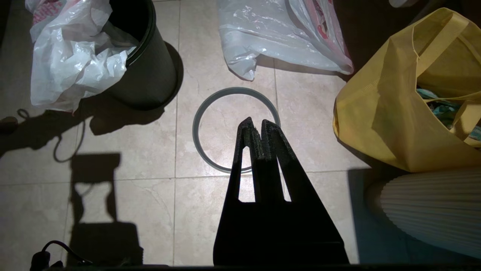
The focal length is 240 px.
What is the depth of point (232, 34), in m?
0.69
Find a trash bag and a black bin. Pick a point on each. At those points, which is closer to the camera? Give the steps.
Trash bag: at (288, 30), depth ≈ 69.2 cm
Black bin: at (144, 89), depth ≈ 59.4 cm
Compare the depths: 59.4 < 69.2
Closer: black bin
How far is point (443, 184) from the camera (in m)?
0.39
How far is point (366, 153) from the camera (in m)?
0.60
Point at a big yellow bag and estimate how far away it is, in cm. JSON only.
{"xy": [386, 124], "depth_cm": 52.8}
